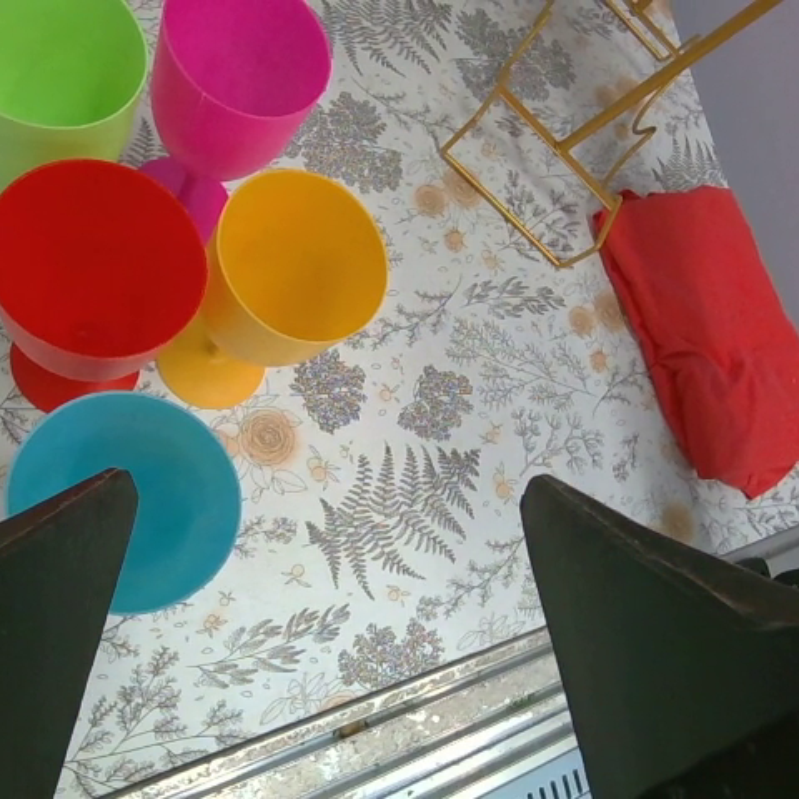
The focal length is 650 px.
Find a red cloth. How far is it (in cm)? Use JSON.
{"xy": [738, 392], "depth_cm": 60.1}
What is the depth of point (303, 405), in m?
0.455
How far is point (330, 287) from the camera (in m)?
0.335
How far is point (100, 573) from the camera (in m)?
0.132
